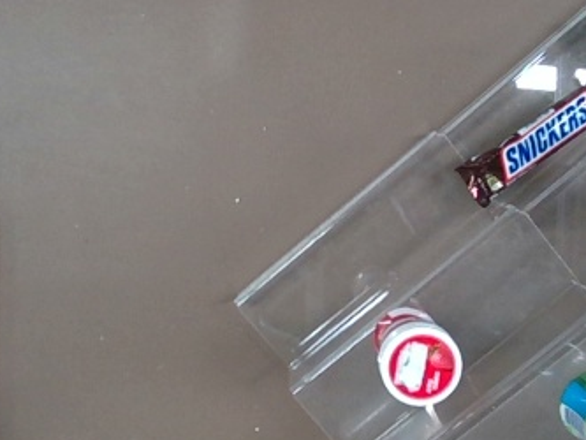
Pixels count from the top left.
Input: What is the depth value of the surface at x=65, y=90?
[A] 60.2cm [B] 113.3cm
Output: A
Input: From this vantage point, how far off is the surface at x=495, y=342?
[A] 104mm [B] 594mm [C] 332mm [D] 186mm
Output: B
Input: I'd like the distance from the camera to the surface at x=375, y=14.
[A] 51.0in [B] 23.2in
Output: B
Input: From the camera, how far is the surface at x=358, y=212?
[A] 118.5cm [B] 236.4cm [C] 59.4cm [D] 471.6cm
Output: C
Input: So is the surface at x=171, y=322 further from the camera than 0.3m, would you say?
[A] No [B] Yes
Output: B
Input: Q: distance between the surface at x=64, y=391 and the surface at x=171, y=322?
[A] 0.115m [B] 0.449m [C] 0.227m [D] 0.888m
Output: A
